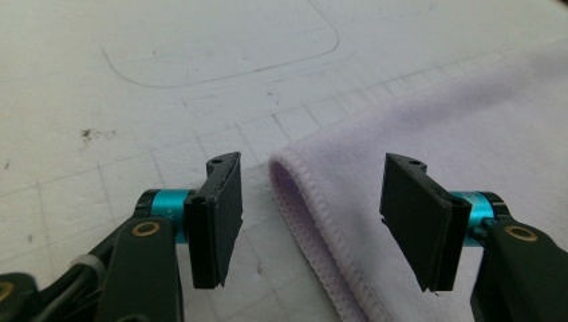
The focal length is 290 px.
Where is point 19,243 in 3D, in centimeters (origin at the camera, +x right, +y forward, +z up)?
(-8.5, 9.3, -2.6)

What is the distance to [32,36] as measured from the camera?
0.142 meters

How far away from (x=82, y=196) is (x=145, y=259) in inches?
2.64

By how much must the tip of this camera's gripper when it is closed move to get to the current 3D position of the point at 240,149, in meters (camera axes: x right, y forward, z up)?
(-0.029, 0.018, 0.013)

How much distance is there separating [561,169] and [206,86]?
0.212 metres

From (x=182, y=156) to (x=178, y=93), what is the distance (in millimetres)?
37

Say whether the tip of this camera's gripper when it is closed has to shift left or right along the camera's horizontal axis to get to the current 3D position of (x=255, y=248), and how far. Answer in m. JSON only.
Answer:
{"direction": "left", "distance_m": 0.020}

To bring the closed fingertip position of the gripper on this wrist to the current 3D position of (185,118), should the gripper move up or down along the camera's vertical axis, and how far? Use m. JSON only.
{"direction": "up", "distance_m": 0.027}

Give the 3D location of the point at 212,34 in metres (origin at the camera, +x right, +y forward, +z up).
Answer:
(-0.043, 0.172, 0.075)

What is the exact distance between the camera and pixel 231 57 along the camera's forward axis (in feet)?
0.540

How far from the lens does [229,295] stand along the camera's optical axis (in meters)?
0.097

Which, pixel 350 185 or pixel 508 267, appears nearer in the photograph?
pixel 508 267

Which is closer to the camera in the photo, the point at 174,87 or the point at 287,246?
the point at 287,246

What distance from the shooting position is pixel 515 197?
0.494 ft

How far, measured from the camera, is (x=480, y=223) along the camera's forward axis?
0.075 meters

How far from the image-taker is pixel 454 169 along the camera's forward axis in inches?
6.09

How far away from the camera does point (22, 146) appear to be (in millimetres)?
110

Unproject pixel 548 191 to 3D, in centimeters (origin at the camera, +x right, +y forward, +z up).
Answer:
(14.8, 16.2, -1.7)

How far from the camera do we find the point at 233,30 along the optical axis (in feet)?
0.587

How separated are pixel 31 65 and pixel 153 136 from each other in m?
0.069

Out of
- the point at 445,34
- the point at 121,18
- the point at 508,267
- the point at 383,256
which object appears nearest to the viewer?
the point at 508,267

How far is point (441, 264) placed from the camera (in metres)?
0.071

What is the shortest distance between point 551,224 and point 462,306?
82 mm

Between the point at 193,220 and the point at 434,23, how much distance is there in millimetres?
263

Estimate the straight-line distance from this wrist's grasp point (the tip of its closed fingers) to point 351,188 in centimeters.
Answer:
1.7

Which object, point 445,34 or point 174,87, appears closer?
point 174,87

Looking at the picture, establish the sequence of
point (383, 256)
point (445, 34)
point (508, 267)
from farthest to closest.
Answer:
point (445, 34) → point (383, 256) → point (508, 267)
